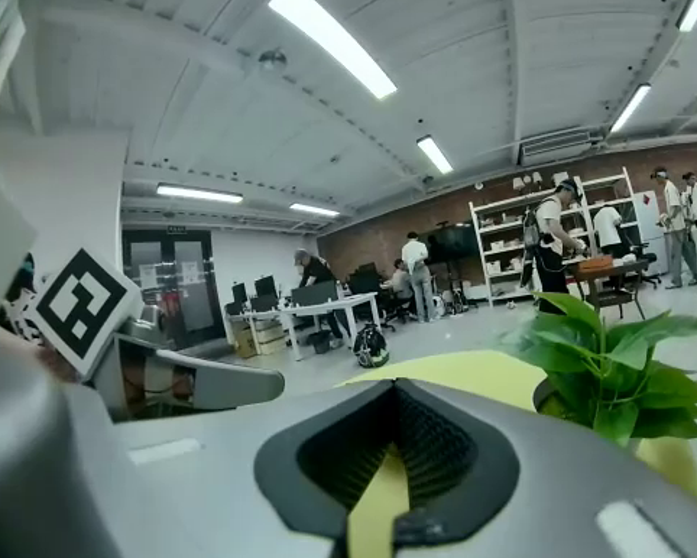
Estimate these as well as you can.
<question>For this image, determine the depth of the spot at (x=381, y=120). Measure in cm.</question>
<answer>Approximately 226.3 cm</answer>
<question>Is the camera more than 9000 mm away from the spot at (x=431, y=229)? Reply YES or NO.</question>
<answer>NO</answer>
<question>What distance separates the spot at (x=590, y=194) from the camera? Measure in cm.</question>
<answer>Approximately 201.3 cm</answer>
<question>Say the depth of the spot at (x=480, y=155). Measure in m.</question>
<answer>Approximately 2.915 m</answer>
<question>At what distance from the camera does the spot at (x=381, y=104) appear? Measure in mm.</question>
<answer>Approximately 1986 mm</answer>
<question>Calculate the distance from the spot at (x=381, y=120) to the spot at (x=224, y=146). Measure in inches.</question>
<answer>Approximately 75.5 in</answer>
